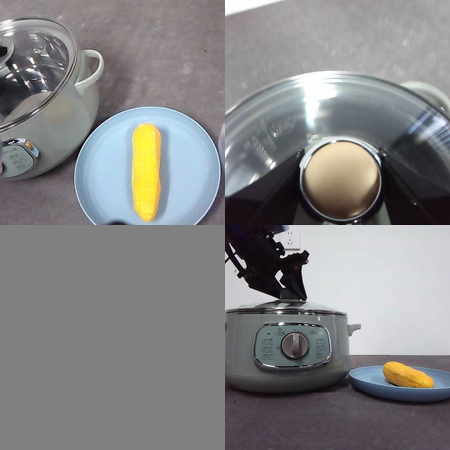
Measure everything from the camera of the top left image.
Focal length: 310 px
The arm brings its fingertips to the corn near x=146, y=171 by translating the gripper 4 cm right, 19 cm down and 22 cm forward.
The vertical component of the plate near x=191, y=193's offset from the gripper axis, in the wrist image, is 21 cm down.
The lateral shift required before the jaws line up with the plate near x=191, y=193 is 10 cm right.
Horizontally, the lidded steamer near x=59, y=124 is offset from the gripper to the left.
